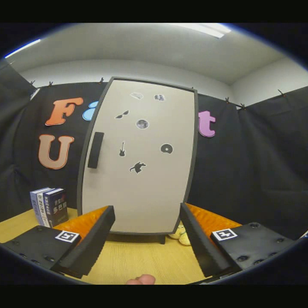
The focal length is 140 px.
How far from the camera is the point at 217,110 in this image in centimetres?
115.9

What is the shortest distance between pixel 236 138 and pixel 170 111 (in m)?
0.893

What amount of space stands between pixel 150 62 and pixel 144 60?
0.108 meters

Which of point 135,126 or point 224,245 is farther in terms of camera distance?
point 135,126

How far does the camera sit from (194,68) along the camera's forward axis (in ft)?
6.804

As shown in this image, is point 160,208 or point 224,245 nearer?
point 224,245

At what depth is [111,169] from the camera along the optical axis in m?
0.470

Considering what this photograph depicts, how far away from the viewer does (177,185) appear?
0.517 metres

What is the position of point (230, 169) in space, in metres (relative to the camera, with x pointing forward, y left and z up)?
(1.051, -0.650, -0.143)

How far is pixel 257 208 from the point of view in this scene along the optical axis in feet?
2.621

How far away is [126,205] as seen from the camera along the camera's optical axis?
1.555 feet

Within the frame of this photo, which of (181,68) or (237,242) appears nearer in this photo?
(237,242)

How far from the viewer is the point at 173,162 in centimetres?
52.1

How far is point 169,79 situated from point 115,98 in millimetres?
1960

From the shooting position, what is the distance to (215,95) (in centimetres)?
217.7

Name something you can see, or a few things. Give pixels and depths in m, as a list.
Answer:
- light wooden table (135, 260): 0.390 m

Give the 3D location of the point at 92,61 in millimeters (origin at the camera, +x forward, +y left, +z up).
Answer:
(1755, 1039, 1900)

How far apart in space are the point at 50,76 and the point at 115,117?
7.880 ft
